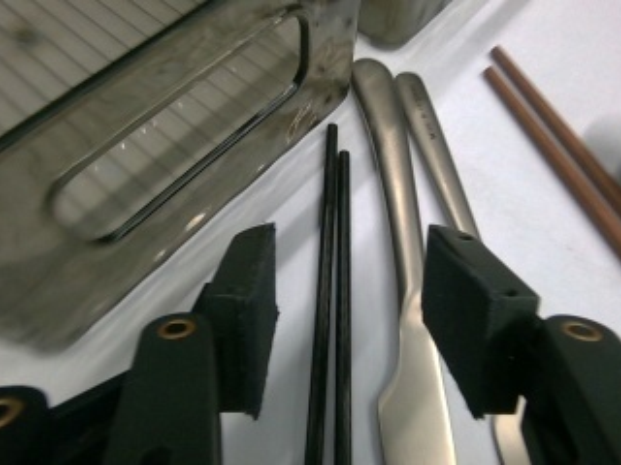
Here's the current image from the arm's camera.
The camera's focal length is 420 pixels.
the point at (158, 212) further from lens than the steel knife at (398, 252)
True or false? false
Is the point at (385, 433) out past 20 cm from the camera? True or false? false
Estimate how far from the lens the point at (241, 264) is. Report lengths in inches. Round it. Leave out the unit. 3
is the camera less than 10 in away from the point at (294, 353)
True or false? true
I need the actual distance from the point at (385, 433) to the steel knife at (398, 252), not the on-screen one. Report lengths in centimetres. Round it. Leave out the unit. 6
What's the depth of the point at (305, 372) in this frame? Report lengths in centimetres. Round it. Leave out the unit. 13
